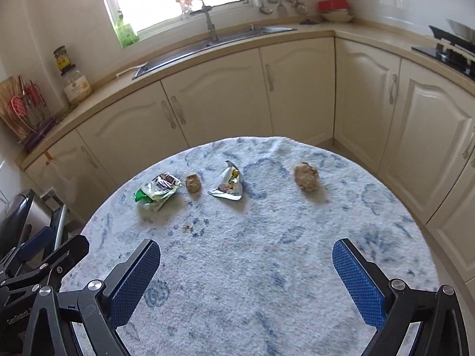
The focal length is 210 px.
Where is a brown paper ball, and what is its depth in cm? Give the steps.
Location: (306, 175)
Endpoints: (306, 162), (306, 191)
Apparent size = 191 - 162 = 29 px
Real size ≈ 3.7 cm
Depth = focal length × real size / apparent size = 210 × 3.7 / 29 = 26.8 cm
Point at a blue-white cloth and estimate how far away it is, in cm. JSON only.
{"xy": [246, 308], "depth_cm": 18.1}
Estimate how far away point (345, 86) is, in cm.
90.2
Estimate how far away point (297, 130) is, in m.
1.076
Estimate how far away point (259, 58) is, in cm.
74.9
